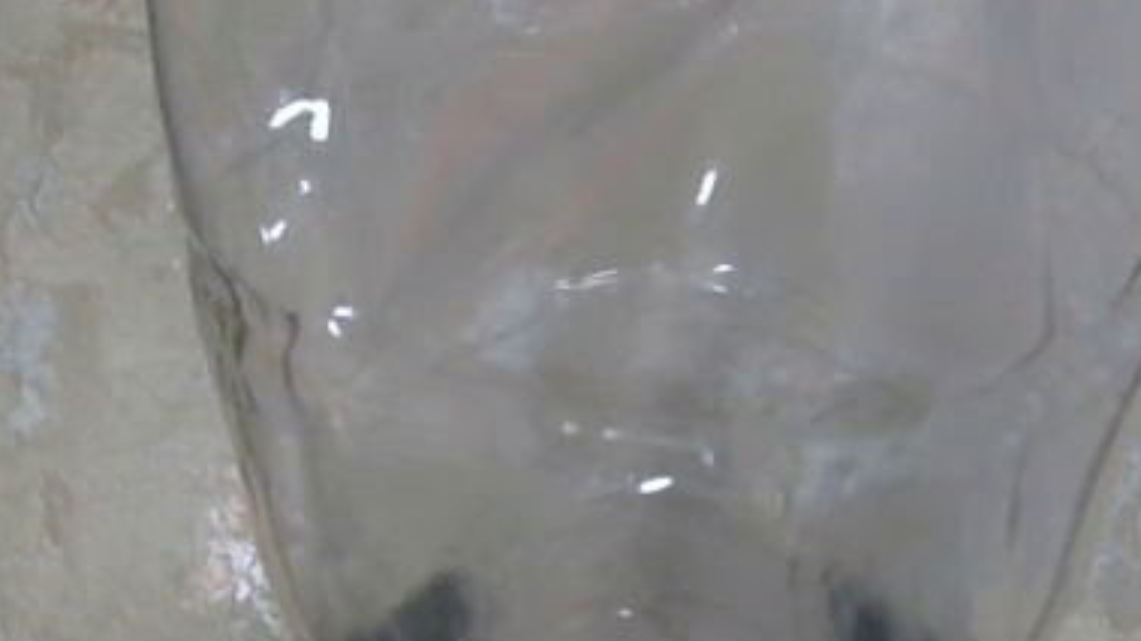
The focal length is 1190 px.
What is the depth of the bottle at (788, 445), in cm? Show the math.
Real size ≈ 17.5 cm
Edges: (239, 445), (1103, 445)
Apparent size = 1103 − 239 = 864 px
Depth = focal length × real size / apparent size = 1190 × 17.5 / 864 = 24.1 cm
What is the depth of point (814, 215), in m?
0.24
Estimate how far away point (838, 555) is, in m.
0.24
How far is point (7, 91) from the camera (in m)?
0.23
